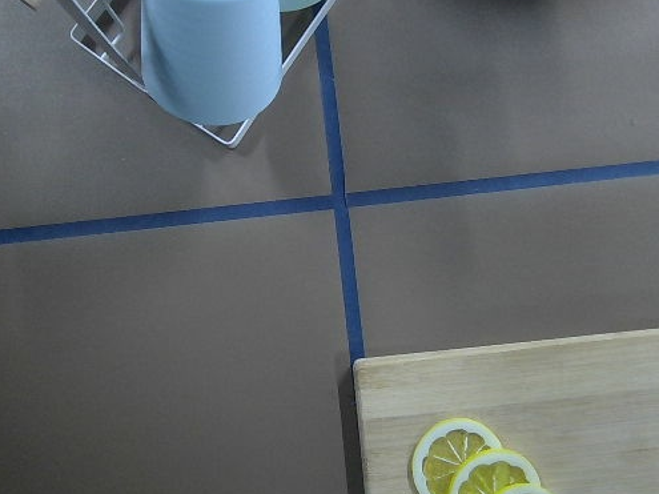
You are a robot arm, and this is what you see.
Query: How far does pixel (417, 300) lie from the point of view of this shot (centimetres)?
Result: 40.9cm.
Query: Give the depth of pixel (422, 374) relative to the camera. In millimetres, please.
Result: Its depth is about 392mm.
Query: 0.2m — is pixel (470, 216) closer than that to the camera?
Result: No
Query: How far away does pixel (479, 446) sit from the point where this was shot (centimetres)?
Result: Somewhere near 38.6cm.
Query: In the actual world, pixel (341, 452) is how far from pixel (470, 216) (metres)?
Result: 0.175m or so.
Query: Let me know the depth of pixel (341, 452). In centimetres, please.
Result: That's 40.1cm.
